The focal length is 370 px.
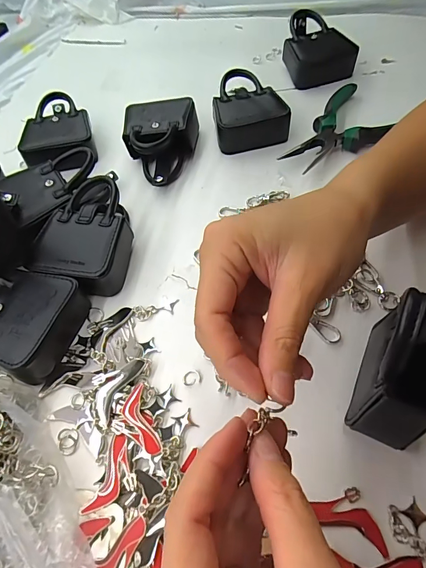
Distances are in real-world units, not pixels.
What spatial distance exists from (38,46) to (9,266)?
465 mm

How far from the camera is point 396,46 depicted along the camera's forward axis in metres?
0.490

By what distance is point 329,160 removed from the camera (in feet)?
1.239

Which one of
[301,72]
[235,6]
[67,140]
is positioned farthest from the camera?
[235,6]

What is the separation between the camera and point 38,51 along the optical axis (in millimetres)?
555

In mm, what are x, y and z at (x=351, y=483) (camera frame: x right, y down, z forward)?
(82, 118, 224)

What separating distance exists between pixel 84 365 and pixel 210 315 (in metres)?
0.147

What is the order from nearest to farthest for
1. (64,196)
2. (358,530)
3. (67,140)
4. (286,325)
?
(286,325), (358,530), (64,196), (67,140)

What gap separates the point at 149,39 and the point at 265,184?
374 millimetres

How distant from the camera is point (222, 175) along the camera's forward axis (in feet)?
1.248

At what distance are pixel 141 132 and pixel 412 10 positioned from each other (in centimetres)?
46.8

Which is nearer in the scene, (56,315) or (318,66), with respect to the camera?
(56,315)

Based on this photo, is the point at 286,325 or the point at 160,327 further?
the point at 160,327

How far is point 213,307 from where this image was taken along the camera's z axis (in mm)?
166

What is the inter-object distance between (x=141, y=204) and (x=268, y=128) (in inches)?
6.07

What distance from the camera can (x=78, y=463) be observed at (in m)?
0.240

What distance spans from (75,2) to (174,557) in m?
0.776

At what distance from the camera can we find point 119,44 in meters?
0.555

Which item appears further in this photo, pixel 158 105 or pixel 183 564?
pixel 158 105

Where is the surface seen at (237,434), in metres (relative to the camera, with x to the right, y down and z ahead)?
(0.010, 0.061, 0.153)

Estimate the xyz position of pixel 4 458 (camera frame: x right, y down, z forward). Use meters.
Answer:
(-0.130, 0.109, 0.230)

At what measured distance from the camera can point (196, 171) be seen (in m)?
0.384

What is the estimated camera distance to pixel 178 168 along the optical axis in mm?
385
